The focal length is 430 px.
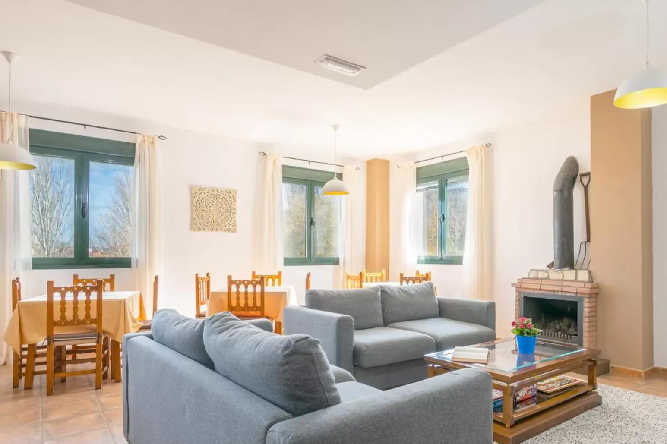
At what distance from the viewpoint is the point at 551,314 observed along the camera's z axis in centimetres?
436

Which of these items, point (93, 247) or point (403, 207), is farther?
point (403, 207)

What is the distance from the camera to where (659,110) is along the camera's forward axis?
3790 millimetres

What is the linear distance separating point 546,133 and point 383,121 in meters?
1.87

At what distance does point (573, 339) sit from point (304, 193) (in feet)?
13.4

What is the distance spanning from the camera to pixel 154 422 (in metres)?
1.92

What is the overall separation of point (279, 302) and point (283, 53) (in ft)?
8.46

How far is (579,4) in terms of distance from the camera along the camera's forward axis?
2.55 m

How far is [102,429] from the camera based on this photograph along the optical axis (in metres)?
2.71

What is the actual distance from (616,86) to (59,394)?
541cm

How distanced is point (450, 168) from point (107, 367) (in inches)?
186

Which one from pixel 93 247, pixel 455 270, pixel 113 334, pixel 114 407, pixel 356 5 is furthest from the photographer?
pixel 455 270

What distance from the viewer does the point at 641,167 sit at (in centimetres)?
368

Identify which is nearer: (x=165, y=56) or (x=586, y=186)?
(x=165, y=56)

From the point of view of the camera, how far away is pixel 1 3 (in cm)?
278

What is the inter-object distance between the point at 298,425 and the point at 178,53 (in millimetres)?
3141

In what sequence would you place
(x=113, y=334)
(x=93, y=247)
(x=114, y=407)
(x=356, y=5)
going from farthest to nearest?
(x=93, y=247)
(x=113, y=334)
(x=114, y=407)
(x=356, y=5)

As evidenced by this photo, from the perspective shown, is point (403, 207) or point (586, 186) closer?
point (586, 186)

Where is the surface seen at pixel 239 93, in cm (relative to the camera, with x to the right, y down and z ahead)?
(-90, -124, 424)

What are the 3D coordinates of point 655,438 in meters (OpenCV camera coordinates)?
(1.89, 1.27, 2.35)

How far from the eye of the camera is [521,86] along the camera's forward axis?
3.87m

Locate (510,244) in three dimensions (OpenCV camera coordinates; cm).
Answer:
(218, 28, 511)

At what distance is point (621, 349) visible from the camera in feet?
12.2
